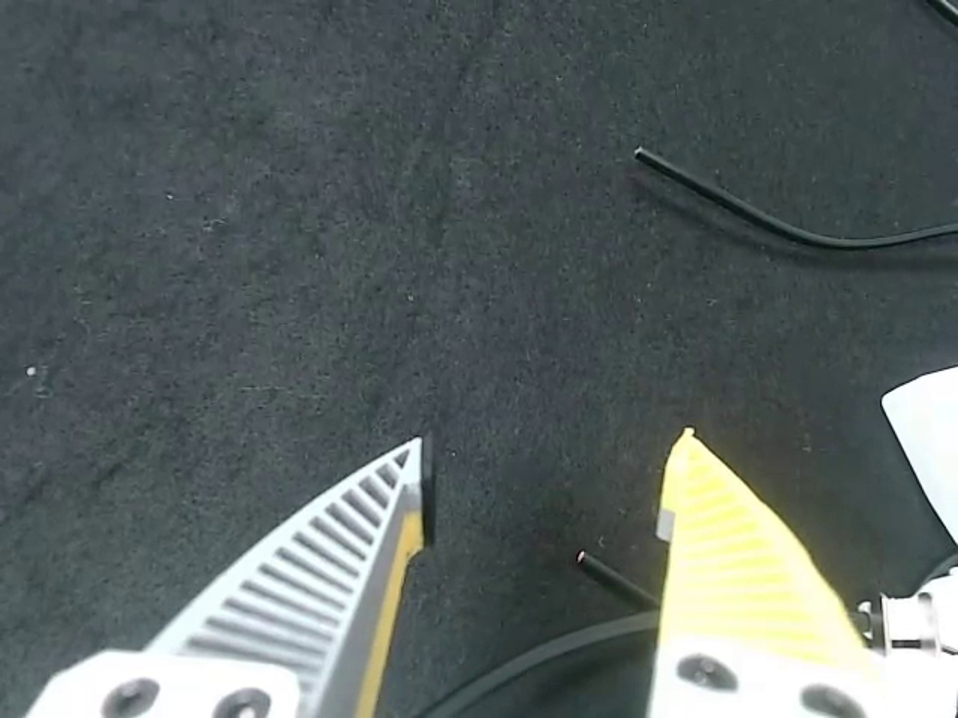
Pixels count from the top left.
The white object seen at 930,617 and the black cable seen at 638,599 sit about 7.9 cm from each other.
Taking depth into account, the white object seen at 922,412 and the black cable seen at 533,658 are 13.6 cm apart.
